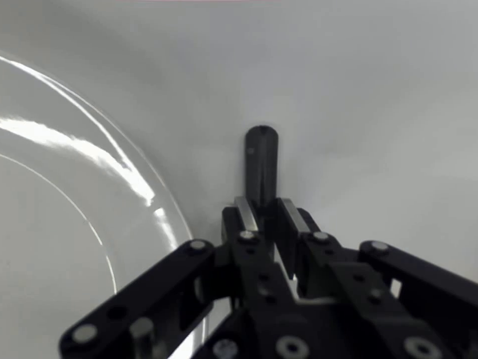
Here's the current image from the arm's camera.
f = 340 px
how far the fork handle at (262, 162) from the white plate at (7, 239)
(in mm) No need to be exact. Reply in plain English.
They're about 138 mm apart.

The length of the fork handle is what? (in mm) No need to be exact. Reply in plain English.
It measures roughly 40 mm.

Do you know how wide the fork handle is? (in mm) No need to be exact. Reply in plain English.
16 mm or so.

